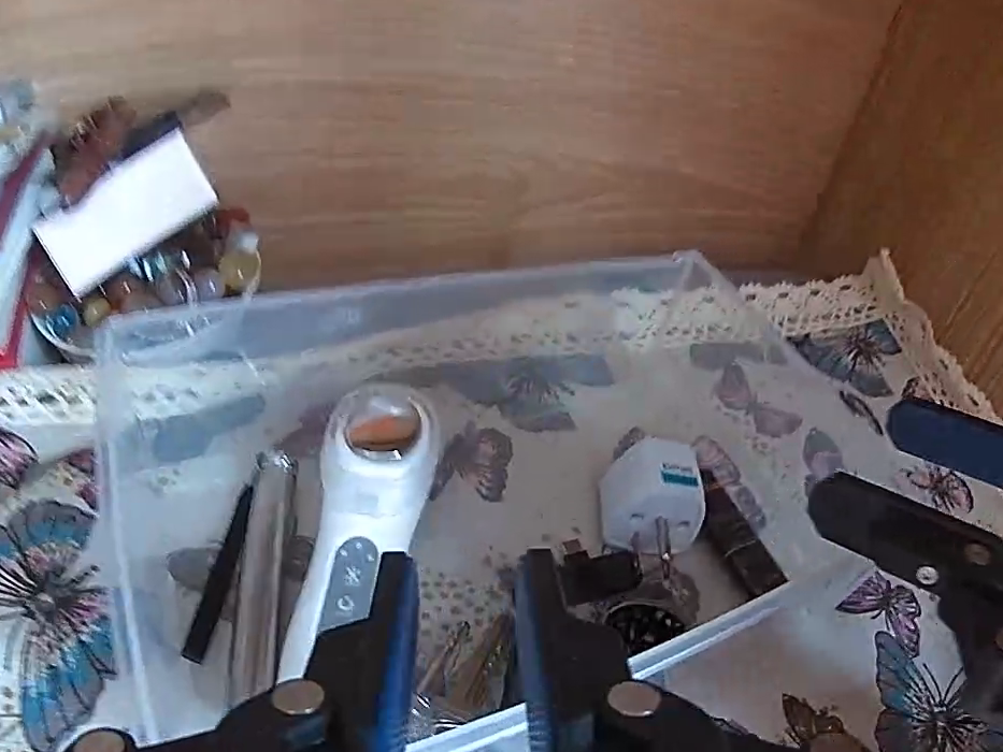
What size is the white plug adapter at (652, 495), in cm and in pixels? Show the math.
Physical size ≈ 4.8 cm
Endpoints: (652, 437), (652, 557)
Apparent size = 557 - 437 = 120 px
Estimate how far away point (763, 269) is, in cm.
49.0
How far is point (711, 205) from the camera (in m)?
0.43
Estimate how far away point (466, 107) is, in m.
0.32
